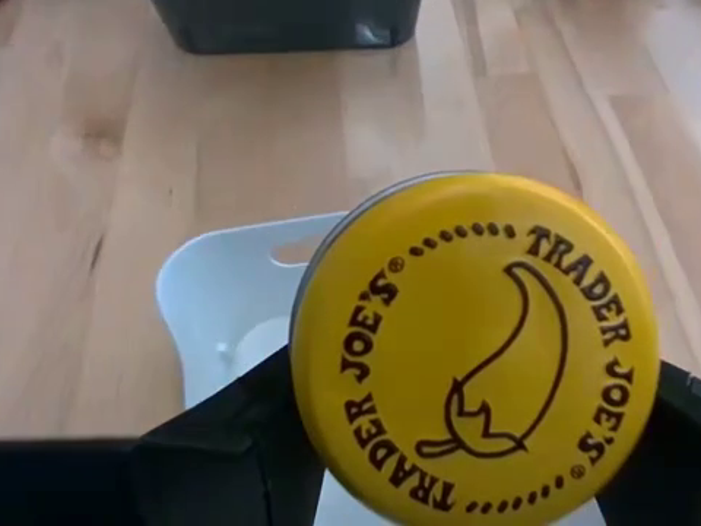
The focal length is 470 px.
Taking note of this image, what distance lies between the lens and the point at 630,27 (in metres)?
0.355

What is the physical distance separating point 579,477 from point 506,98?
1.010 feet

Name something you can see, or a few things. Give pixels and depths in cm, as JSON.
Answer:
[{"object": "yellow lid", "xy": [472, 344], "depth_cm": 6.4}]

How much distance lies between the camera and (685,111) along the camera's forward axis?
311mm

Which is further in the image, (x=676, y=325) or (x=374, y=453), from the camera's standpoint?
(x=676, y=325)

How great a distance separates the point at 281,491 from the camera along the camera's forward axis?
0.068 meters

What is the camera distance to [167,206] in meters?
0.294

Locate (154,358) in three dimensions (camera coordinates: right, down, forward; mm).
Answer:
(-99, 49, 251)

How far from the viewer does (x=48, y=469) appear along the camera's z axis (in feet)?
0.124

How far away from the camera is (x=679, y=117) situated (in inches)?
12.16

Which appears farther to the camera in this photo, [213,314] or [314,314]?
[213,314]

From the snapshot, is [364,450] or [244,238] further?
[244,238]

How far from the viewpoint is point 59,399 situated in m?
0.244

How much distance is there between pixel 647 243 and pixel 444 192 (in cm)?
26.0

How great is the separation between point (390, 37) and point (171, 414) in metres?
0.287

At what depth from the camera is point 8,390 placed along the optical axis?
24.8cm

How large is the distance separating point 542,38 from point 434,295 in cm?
36.5

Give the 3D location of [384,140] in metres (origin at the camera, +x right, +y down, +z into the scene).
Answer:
(0.023, -0.080, 0.311)
